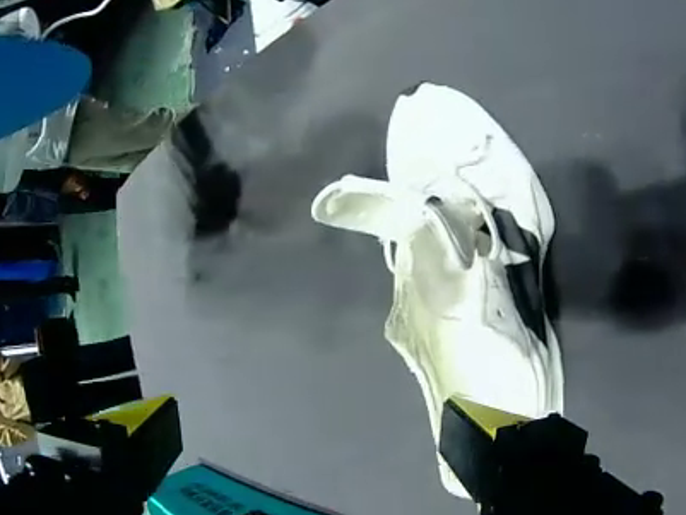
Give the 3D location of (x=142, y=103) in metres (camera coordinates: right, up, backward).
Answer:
(-1.616, 1.284, -2.449)

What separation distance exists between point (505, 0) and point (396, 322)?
0.979ft

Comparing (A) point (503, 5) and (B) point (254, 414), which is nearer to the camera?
(A) point (503, 5)

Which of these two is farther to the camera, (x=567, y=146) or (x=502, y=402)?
(x=567, y=146)

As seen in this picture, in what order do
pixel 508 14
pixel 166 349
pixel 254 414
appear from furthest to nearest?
1. pixel 166 349
2. pixel 254 414
3. pixel 508 14

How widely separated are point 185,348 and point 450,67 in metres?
0.57

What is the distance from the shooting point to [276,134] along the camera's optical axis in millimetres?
414

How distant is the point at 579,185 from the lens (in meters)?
0.23

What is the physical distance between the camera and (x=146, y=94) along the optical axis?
242.9cm

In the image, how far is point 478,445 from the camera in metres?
0.08

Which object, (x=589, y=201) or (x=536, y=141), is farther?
(x=536, y=141)

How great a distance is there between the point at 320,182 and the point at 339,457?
12.13 inches

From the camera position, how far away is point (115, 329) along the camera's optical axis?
2.75 m

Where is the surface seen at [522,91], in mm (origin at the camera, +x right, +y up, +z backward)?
(147, 136, -248)

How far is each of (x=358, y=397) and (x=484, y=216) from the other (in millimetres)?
239

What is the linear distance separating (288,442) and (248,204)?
12.24 inches

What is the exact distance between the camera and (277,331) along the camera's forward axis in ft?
1.39

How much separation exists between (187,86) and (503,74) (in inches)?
89.95

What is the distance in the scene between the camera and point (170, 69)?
2.18 metres

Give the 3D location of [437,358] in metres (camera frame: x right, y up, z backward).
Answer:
(0.060, -0.064, -0.220)

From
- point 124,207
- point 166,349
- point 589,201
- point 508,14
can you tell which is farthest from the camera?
point 124,207

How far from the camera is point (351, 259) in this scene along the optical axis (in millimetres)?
355

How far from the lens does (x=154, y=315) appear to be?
0.64 metres
